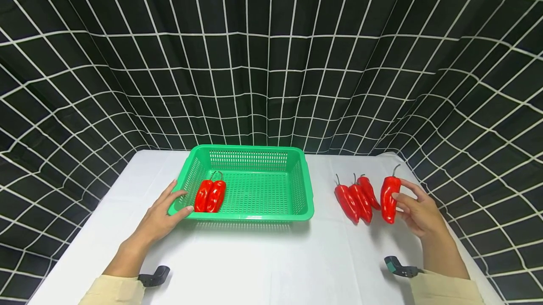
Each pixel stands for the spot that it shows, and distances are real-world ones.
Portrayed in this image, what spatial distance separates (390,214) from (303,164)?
0.25 meters

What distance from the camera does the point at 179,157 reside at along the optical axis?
2.434 feet

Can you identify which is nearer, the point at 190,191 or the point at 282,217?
the point at 282,217

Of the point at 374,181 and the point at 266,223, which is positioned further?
the point at 374,181

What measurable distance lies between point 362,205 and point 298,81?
1.391 feet

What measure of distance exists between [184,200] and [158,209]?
0.07m

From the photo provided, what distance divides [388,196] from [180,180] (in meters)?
0.51

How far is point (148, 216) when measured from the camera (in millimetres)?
441

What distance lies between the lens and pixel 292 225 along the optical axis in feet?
1.82

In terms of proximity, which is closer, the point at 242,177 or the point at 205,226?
the point at 205,226

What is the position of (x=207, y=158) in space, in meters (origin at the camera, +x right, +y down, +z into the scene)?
(-0.193, 0.020, 0.654)

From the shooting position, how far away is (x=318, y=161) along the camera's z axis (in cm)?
72.8

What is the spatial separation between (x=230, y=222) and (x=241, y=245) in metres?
0.07

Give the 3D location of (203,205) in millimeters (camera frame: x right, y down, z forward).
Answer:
(-174, 162, 553)

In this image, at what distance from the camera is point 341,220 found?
1.867 ft

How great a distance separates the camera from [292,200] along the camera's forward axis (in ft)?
1.96

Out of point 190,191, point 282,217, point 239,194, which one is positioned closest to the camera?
point 282,217

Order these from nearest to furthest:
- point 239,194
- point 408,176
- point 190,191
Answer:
1. point 190,191
2. point 239,194
3. point 408,176

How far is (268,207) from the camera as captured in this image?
0.59m

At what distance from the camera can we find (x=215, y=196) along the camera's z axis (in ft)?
1.87

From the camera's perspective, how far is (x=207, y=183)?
60.4 cm

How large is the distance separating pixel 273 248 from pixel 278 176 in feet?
0.80

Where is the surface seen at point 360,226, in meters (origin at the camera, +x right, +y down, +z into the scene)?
(0.258, 0.227, 0.554)
